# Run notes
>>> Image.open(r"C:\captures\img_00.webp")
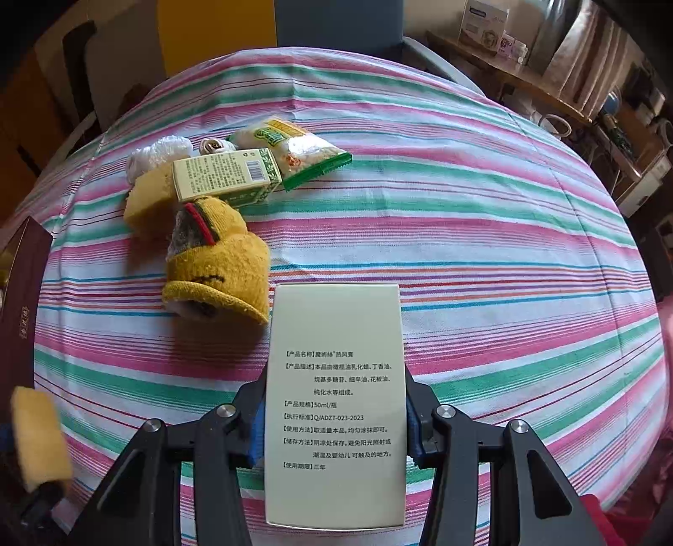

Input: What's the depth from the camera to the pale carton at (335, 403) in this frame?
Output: About 7.9cm
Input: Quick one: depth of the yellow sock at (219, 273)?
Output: About 11.6cm
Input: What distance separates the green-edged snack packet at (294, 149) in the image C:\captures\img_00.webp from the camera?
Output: About 17.0cm
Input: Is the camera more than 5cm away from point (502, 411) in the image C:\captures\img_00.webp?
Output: Yes
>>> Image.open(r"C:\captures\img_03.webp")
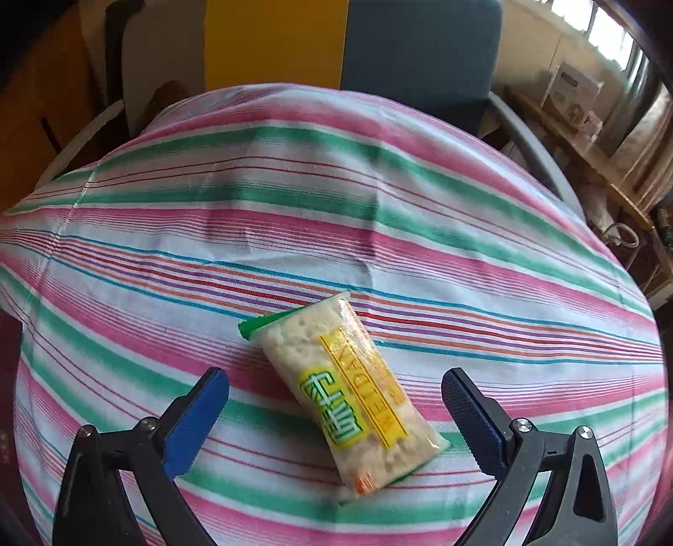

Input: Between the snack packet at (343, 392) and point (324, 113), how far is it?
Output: About 17.8cm
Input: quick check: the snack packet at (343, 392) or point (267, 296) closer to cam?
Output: The snack packet at (343, 392)
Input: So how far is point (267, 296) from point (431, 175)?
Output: About 14.4cm
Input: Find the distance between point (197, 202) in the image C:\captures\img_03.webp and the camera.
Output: About 16.4cm
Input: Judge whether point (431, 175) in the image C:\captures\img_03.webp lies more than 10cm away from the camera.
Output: Yes
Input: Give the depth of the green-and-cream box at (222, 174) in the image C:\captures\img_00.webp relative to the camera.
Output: About 13.5cm
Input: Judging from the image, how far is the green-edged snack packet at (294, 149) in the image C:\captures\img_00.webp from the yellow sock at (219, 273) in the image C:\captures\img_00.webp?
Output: About 11.5cm
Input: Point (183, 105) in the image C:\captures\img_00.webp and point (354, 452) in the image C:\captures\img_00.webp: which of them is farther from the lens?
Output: Point (183, 105) in the image C:\captures\img_00.webp
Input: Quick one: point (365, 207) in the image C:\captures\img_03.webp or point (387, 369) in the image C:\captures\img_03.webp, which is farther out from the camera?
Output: Point (365, 207) in the image C:\captures\img_03.webp
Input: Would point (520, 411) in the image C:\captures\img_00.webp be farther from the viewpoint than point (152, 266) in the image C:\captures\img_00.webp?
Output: No
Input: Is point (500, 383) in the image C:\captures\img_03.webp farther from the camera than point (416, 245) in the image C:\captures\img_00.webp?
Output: No
